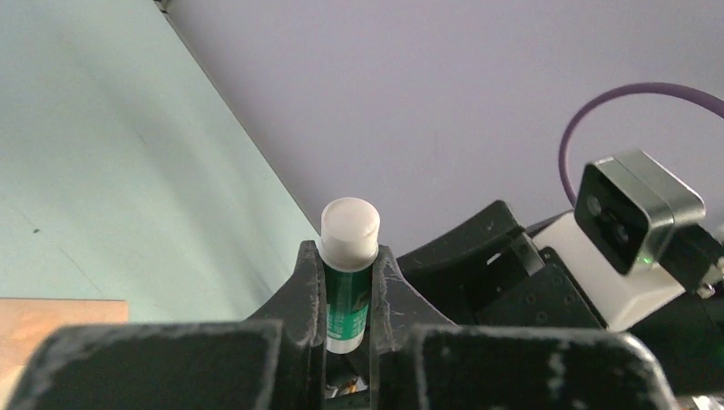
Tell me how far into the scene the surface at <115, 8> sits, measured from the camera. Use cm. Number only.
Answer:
67.5
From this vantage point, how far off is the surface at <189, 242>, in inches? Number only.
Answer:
21.5
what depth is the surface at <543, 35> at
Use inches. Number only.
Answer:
25.8
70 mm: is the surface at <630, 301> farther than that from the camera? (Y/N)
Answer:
Y
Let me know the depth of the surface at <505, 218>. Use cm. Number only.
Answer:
20.1
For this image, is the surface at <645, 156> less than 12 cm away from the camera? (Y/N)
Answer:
N
